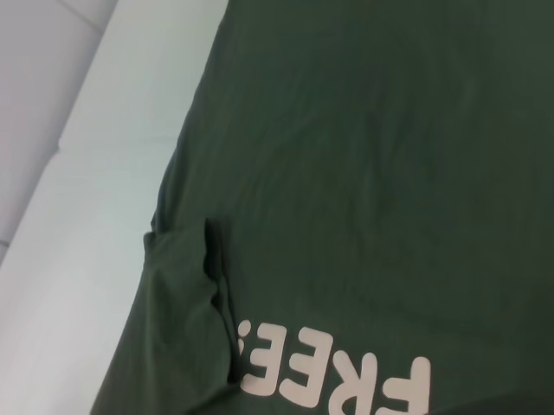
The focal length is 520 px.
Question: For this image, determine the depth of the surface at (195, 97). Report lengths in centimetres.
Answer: The surface at (195, 97) sits 61.5 cm from the camera.

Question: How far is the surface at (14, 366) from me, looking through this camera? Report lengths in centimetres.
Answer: The estimated depth of the surface at (14, 366) from the camera is 62.9 cm.

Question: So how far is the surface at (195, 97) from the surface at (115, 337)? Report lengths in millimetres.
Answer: Measured in 3D, the distance from the surface at (195, 97) to the surface at (115, 337) is 281 mm.

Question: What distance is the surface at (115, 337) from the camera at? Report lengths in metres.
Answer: The depth of the surface at (115, 337) is 0.536 m.

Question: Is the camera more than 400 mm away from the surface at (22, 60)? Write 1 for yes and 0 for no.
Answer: 1

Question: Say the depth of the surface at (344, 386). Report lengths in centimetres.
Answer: The depth of the surface at (344, 386) is 35.7 cm.

